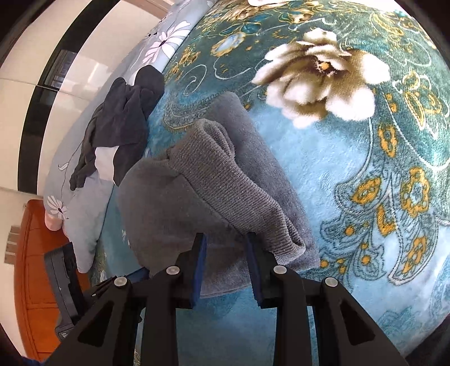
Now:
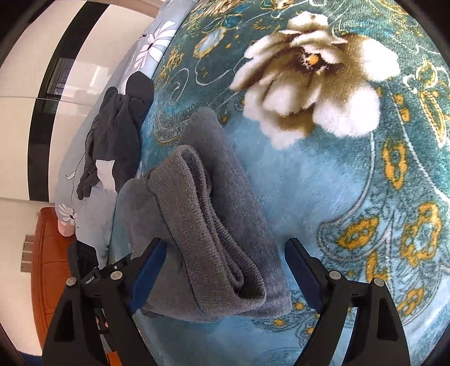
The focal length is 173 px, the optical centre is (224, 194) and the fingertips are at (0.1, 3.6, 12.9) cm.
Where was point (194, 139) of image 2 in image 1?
[220, 116]
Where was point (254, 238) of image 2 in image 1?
[286, 196]
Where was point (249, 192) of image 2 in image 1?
[276, 160]
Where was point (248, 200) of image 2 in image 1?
[276, 165]
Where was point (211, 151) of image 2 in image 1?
[238, 126]
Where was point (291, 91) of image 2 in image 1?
[308, 87]
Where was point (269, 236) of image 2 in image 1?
[295, 195]
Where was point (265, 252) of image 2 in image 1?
[296, 208]
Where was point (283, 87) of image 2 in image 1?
[301, 84]
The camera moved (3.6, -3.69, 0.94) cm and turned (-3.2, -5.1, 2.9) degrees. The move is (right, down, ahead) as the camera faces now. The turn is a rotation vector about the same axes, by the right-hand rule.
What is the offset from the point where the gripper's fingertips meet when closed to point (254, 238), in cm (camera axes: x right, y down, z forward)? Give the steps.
Match in image 1: (286, 196)
Lens distortion: small
With the camera's turn undone = (286, 196) rotated by (3.2, 5.1, -2.9) degrees = (304, 183)
Parallax in y = 183 - 238 = -55 px
Pixels from centre = 183 - 194 = -11 px
Depth = (focal length * move down - pixels from centre * move ahead) / parallax = (173 * (-3.69) - (-11) * 0.94) / (-55) = (-638.37 - (-10.34)) / (-55) = -628.03 / (-55) = 11.4 cm
Right of the camera ≈ 2.1 cm
Down from the camera ≈ 3.0 cm
Offset = (right, down, depth) - fingertips = (2.1, 3.0, 11.4) - (0.1, 3.6, 12.9) = (2.0, -0.6, -1.5) cm
Between the fingers? yes
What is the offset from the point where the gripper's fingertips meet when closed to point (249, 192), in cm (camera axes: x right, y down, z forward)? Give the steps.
Match in image 1: (276, 160)
Lens distortion: small
With the camera's turn undone = (276, 160) rotated by (3.2, 5.1, -2.9) degrees = (292, 145)
Parallax in y = 145 - 192 = -47 px
Pixels from centre = 145 - 194 = -49 px
Depth = (focal length * move down - pixels from centre * move ahead) / parallax = (173 * (-3.69) - (-49) * 0.94) / (-47) = (-638.37 - (-46.06)) / (-47) = -592.31 / (-47) = 12.6 cm
Right of the camera = (x - centre x) * depth / focal length = (249 - 224) * 12.6 / 173 = 1.8 cm
Down from the camera = (y - centre y) * depth / focal length = (192 - 194) * 12.6 / 173 = -0.1 cm
Offset = (right, down, depth) - fingertips = (1.8, -0.1, 12.6) - (0.1, 3.6, 12.9) = (1.7, -3.7, -0.3) cm
Between the fingers? no
